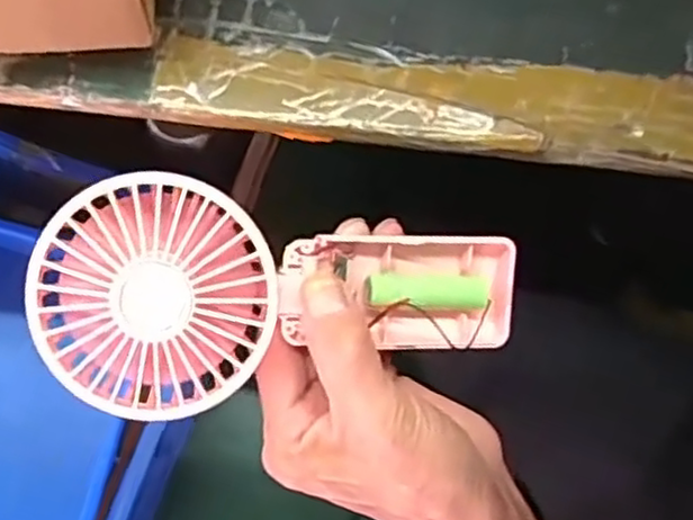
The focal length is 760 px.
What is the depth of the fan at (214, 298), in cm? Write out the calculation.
Edges: (32, 249), (507, 341)
Physical span ≈ 18.5 cm
Span in pixels = √((507 − 32)² + (341 − 249)²) = 484 px
Depth = focal length × physical span / span in pixels = 760 × 18.5 / 484 = 29.0 cm
